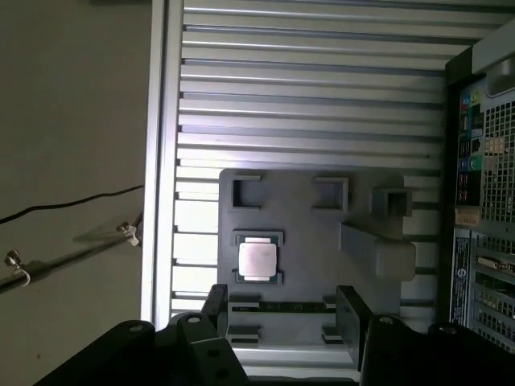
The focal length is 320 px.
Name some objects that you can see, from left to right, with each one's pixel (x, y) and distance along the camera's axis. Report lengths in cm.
- black metal rod: [37, 270], 48.4 cm
- gray plastic tray: [308, 212], 37.4 cm

